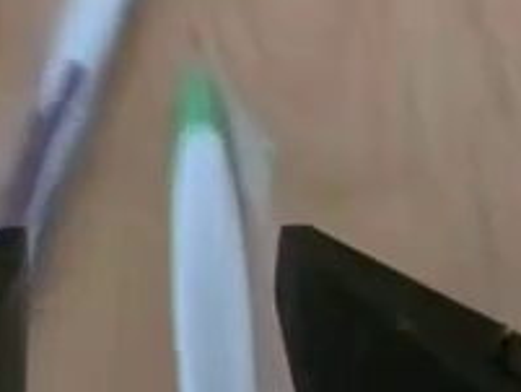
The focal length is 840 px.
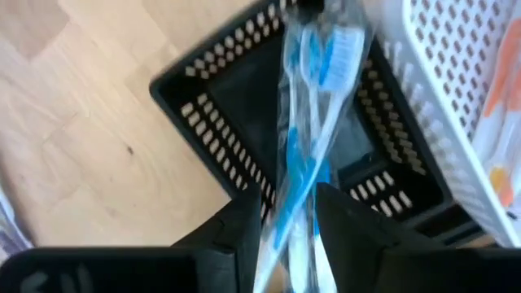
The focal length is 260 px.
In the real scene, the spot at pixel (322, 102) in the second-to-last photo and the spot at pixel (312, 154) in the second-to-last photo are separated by 0.9 centimetres, point to point.
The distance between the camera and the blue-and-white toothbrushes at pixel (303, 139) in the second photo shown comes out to 15.9 centimetres.
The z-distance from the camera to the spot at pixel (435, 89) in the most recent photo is 10.2 centimetres.
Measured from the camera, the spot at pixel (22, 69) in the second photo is 19.0 centimetres away.
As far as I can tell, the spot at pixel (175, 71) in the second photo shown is 13.8 centimetres from the camera.
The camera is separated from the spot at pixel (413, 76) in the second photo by 11.3 centimetres.
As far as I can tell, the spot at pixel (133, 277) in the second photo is 3.5 centimetres from the camera.
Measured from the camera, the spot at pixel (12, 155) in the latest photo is 21.4 centimetres away.
